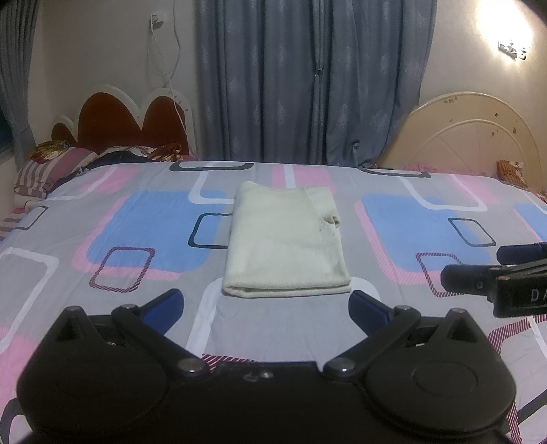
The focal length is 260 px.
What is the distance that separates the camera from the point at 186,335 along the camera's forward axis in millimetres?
298

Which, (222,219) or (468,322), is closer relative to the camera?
(468,322)

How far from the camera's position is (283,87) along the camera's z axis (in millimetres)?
1303

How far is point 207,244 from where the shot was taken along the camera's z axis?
444 millimetres

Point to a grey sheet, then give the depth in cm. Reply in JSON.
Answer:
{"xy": [137, 222], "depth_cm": 49.7}

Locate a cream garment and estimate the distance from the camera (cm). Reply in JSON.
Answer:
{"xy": [285, 239], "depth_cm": 44.2}

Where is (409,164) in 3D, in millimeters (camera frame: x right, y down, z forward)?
(967, -455, 1504)

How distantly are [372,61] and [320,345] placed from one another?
1.486 meters

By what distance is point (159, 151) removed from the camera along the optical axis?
1413 millimetres

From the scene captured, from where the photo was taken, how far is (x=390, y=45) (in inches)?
41.35

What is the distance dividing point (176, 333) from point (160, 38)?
1.725 meters

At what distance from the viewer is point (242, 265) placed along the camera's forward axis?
39.0 cm

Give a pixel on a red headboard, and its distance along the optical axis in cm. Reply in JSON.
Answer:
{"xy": [130, 116], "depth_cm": 144.7}

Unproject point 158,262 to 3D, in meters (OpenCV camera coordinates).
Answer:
(-0.183, 0.053, 0.406)

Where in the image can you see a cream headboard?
(479, 130)

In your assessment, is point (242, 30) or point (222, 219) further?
point (242, 30)

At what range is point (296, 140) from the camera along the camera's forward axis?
4.905ft

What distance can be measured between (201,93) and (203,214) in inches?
47.24

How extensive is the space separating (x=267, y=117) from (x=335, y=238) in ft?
3.818

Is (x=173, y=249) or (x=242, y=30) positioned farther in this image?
(x=242, y=30)

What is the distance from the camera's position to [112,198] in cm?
57.3
